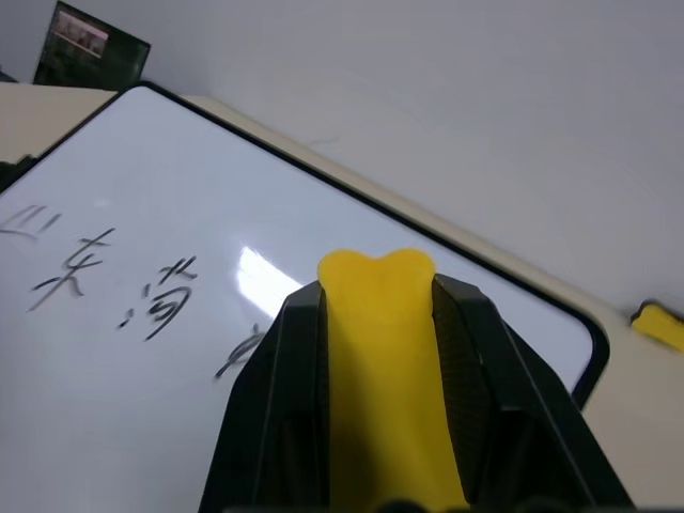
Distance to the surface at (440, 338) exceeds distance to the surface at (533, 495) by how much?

Around 2.8 cm, I think.

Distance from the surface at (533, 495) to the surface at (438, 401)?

I get 2.7 cm.

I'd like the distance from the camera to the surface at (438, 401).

Looks like 8.6 cm.

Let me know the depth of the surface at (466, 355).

Somewhere near 7.3 cm.

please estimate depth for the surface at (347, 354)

Approximately 9.1 cm.

